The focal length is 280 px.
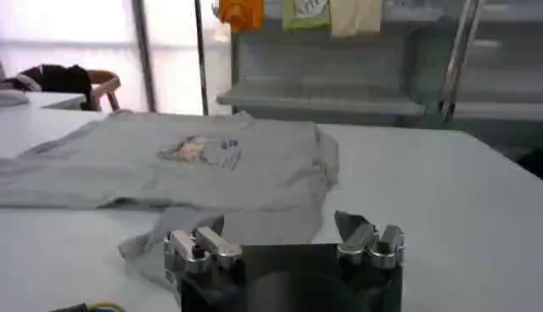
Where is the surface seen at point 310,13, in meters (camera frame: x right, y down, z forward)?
(0.136, -0.573, 1.079)

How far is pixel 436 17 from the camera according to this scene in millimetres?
1054

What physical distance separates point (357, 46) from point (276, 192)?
50.50 inches

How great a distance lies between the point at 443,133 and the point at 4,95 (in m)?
1.262

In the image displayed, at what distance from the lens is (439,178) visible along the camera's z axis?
1.507 feet

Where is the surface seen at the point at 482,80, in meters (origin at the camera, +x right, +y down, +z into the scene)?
(1.029, -0.399, 1.378)

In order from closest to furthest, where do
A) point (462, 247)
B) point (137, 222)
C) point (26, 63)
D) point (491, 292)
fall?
point (491, 292) < point (462, 247) < point (137, 222) < point (26, 63)

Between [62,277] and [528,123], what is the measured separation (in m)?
1.910

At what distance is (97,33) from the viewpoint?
189.4 cm

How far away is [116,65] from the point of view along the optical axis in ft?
6.440

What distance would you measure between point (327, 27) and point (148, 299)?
3.661ft

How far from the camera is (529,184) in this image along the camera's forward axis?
0.444 metres

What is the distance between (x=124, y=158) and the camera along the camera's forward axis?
509mm

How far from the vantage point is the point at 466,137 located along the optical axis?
25.47 inches

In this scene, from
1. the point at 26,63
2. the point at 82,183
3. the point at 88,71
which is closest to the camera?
the point at 82,183

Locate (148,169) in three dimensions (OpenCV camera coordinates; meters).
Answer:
(-0.211, 0.013, 0.470)

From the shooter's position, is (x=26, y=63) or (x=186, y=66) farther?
(x=26, y=63)

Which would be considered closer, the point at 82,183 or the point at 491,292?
the point at 491,292

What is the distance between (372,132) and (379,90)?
0.857 meters

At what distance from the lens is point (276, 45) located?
149.4cm

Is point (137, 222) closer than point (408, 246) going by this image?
No

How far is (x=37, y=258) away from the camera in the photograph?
0.286 metres

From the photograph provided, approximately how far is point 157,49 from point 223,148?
63.91 inches
